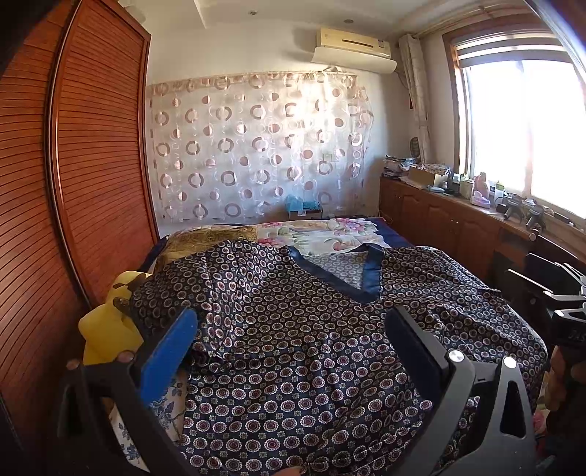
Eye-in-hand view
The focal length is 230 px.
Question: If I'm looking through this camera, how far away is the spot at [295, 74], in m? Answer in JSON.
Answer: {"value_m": 1.69}

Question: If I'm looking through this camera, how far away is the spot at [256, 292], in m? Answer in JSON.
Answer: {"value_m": 0.40}

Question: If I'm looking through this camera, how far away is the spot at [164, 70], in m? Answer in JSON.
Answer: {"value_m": 1.44}

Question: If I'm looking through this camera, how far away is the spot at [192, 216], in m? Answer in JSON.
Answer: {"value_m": 2.07}

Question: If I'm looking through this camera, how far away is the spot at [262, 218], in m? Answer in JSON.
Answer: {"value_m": 2.20}

